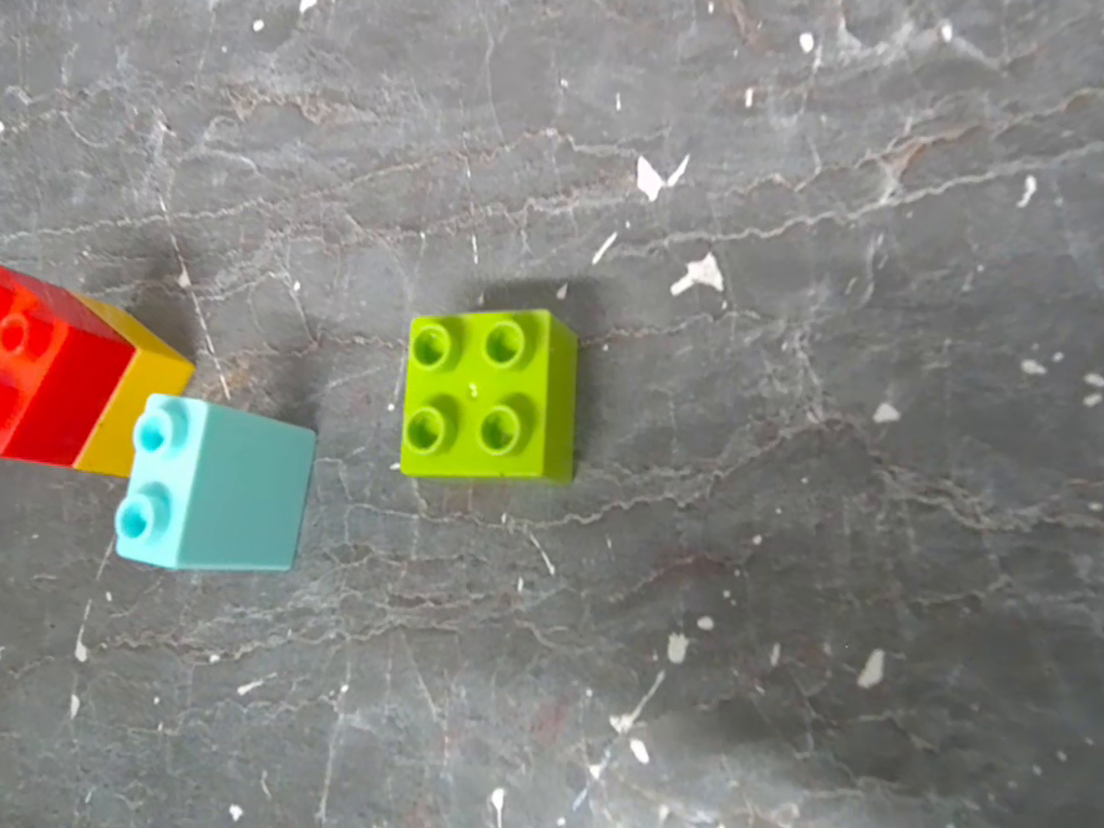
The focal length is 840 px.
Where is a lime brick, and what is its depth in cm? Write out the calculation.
Position in the image: (490, 395)
Edges: (486, 479), (492, 312)
Apparent size = sqrt((492 - 486)^2 + (479 - 312)^2) = 167 px
Actual size ≈ 3.1 cm
Depth = focal length * actual size / apparent size = 840 * 3.1 / 167 = 15.6 cm
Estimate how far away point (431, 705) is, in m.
0.183
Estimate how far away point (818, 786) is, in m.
0.156
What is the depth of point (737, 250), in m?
0.177
